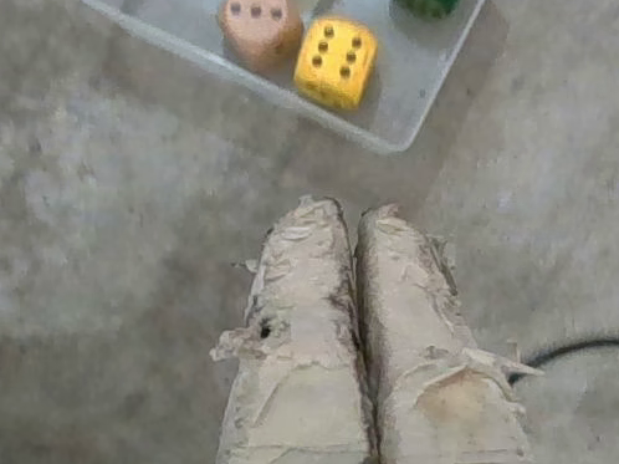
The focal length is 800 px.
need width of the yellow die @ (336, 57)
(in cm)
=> About 5 cm
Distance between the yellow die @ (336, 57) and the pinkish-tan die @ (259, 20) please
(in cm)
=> About 6 cm
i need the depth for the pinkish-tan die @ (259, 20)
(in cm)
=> About 57 cm
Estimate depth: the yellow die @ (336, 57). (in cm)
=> About 57 cm
